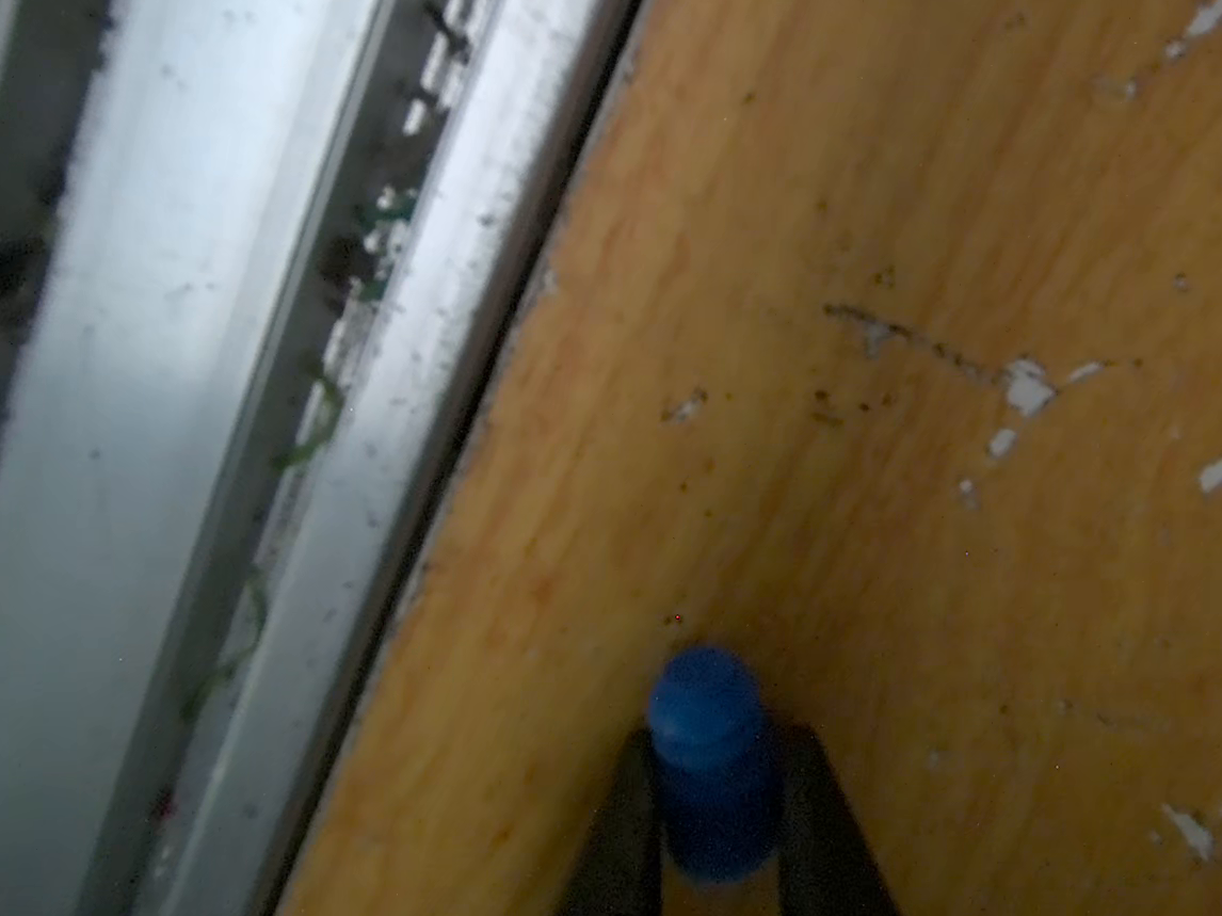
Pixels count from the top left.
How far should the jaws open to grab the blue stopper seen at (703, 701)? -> about 1.5 cm
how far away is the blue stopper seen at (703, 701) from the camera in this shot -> about 8.7 cm
